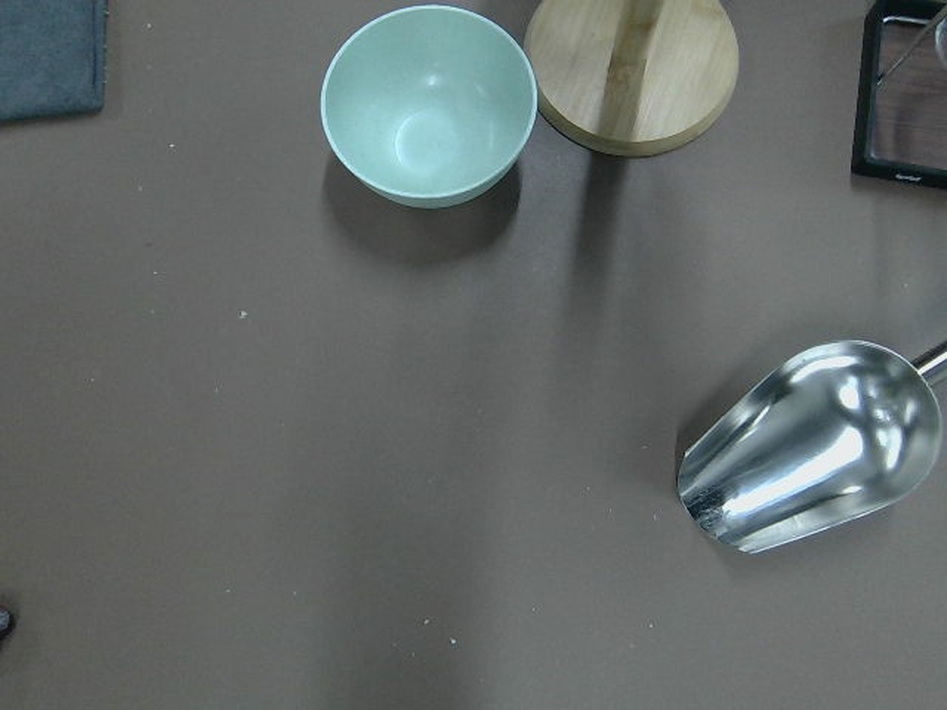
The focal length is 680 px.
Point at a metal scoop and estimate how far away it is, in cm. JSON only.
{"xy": [833, 437], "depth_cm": 40.4}
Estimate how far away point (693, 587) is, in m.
0.41
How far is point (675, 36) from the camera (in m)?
0.48
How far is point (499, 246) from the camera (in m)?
0.46
